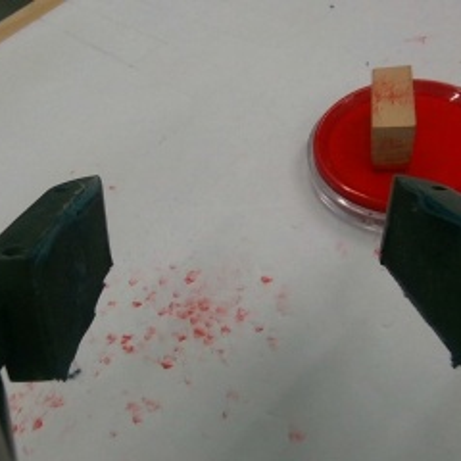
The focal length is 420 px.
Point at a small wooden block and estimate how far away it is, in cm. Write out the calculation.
Location: (392, 85)
Edges: (373, 117), (413, 117)
Size in pixels = 413 - 373 = 40 px
Physical size: about 1.4 cm
Depth = focal length * physical size / size in pixels = 420 * 1.4 / 40 = 14.7 cm
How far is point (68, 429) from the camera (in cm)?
15.0
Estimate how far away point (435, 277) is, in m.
0.09
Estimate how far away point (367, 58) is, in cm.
23.2
